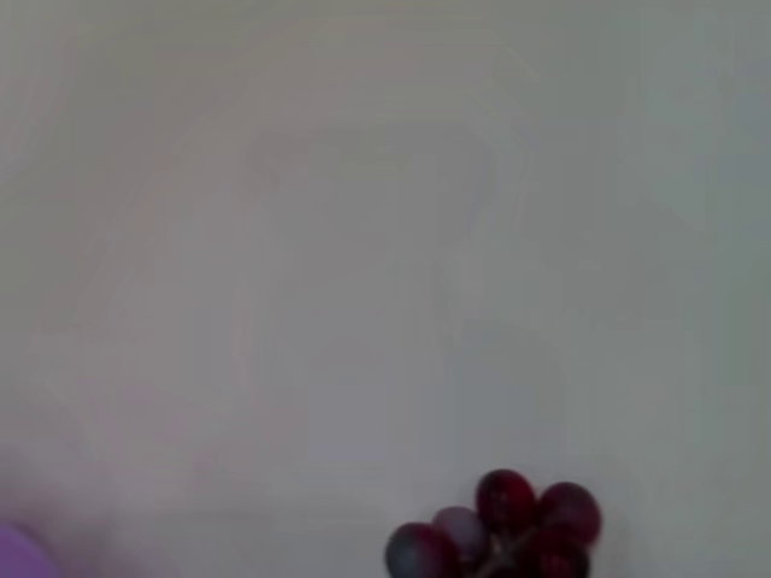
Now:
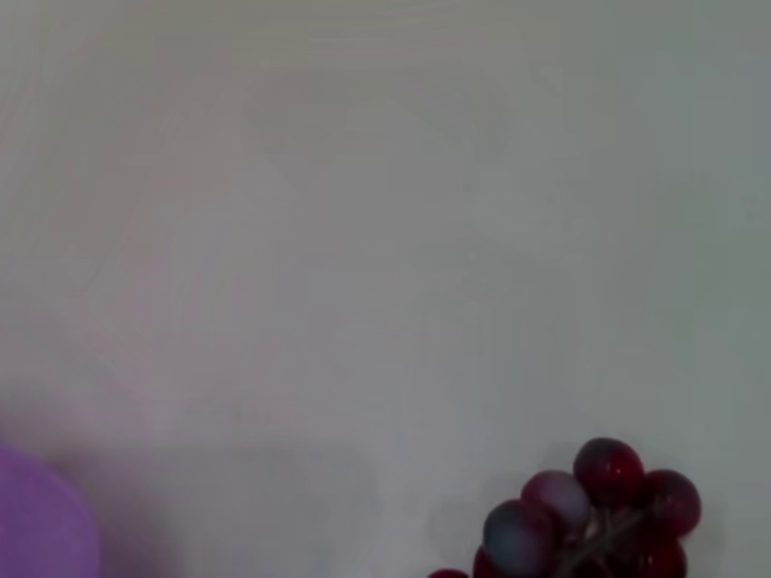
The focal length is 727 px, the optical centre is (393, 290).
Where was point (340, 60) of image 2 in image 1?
[298, 118]
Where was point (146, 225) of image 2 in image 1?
[120, 288]
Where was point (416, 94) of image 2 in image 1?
[371, 145]
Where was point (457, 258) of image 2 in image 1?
[416, 298]
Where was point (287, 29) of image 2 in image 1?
[247, 92]
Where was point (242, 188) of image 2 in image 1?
[210, 245]
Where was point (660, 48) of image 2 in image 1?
[599, 85]
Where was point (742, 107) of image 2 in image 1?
[680, 135]
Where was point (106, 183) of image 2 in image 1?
[81, 250]
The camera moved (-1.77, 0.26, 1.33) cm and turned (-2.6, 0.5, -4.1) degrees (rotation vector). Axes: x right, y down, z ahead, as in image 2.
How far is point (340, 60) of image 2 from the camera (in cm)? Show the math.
In image 1: (298, 118)
Lens distortion: small
Corrected for the turn = (298, 118) rotated by (2.6, -0.5, 4.1) degrees = (304, 76)
Shift in x = 304 - 340 = -36 px
Pixels from centre = 304 - 393 = -89 px
Depth = (focal length × move right - pixels from centre × move ahead) / shift = (727 × (-1.77) - (-89) × 1.33) / (-36) = (-1286.79 - (-118.37)) / (-36) = -1168.42 / (-36) = 32.5 cm
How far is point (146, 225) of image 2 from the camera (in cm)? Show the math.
In image 1: (120, 288)
Lens distortion: small
Corrected for the turn = (120, 288) rotated by (2.6, -0.5, 4.1) degrees = (114, 235)
Shift in x = 114 - 146 = -32 px
Pixels from centre = 114 - 393 = -279 px
Depth = (focal length × move right - pixels from centre × move ahead) / shift = (727 × (-1.77) - (-279) × 1.33) / (-32) = (-1286.79 - (-371.07)) / (-32) = -915.72 / (-32) = 28.6 cm
